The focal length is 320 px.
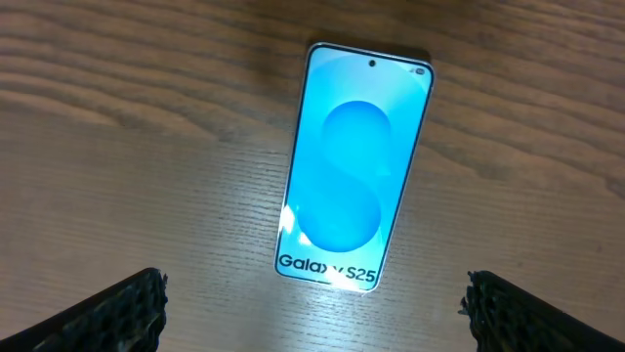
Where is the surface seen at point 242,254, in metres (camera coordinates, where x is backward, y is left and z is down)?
(-0.215, 0.049, 0.053)

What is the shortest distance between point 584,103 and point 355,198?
142 millimetres

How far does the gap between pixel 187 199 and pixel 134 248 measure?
55 millimetres

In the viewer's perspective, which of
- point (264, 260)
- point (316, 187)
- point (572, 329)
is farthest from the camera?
point (264, 260)

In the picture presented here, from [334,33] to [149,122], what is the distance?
0.119m

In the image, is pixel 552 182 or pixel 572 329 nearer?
pixel 572 329

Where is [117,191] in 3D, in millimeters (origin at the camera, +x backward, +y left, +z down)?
(-202, 127, 9)

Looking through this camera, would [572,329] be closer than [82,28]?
Yes

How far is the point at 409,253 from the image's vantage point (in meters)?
0.212

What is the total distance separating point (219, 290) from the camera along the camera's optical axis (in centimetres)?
22.4

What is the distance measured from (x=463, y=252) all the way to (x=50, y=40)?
0.280 m

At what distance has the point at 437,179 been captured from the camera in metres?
0.196

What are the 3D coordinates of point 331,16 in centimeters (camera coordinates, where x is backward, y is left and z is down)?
(-17.0, -0.9, -8.6)

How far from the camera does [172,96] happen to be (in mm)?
184

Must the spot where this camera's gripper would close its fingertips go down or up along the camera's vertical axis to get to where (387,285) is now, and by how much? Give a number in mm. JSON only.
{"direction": "down", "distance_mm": 42}

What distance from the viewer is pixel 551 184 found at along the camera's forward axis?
0.196 meters

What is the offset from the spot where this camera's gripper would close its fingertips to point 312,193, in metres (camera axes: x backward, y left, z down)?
(-0.096, 0.001, -0.024)

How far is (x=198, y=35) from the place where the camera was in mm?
174

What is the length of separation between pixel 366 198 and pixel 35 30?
20.9 cm

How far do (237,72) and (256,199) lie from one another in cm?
7.7

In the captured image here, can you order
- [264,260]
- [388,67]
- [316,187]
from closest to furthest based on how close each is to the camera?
[388,67], [316,187], [264,260]

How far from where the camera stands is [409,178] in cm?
19.6

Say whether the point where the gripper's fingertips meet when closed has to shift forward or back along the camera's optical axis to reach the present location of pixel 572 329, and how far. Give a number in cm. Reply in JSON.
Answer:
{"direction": "back", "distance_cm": 3.4}

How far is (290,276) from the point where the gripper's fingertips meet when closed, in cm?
12.0

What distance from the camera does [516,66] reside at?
176 millimetres

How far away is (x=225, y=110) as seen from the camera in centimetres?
18.6

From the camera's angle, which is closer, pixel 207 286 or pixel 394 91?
pixel 394 91
